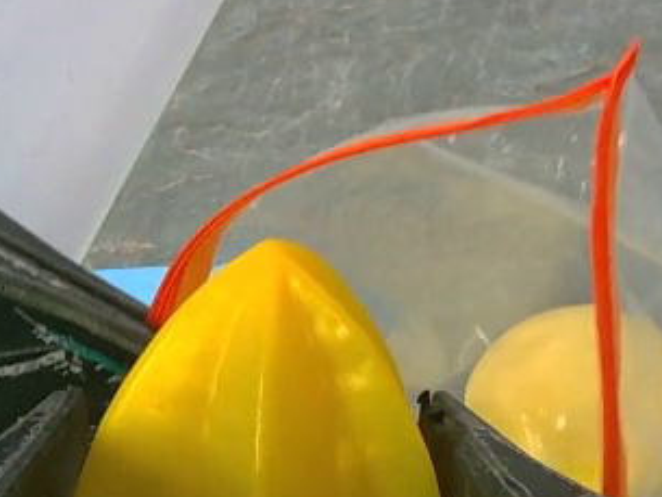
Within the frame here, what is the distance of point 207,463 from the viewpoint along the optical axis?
118mm

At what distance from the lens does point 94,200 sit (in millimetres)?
684

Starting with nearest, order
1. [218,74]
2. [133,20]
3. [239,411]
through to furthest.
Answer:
[239,411] < [218,74] < [133,20]

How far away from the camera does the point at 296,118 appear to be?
57.9cm

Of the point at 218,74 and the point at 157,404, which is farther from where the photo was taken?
the point at 218,74

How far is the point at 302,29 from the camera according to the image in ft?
2.040

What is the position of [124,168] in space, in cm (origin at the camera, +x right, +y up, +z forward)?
(-16.7, 6.4, 67.9)

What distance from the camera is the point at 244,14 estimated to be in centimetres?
68.0

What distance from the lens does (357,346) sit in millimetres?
122

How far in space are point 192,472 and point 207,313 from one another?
2.3 centimetres

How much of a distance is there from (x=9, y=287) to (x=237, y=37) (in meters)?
0.547

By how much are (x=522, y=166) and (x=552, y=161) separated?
16 millimetres

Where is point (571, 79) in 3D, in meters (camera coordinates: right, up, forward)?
(0.126, 0.088, 0.463)

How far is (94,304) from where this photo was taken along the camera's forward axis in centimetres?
15.8

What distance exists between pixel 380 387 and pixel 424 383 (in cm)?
30.3

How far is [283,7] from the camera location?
65.0 centimetres

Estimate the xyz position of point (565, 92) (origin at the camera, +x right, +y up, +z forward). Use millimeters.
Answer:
(122, 81, 460)

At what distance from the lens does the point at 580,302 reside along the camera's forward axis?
15.47 inches

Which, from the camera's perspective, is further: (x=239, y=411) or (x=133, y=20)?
(x=133, y=20)

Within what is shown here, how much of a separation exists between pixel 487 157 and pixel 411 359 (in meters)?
0.119

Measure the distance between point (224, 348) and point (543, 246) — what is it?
32.1 cm

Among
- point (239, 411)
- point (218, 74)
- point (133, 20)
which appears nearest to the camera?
point (239, 411)

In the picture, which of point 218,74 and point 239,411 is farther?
point 218,74
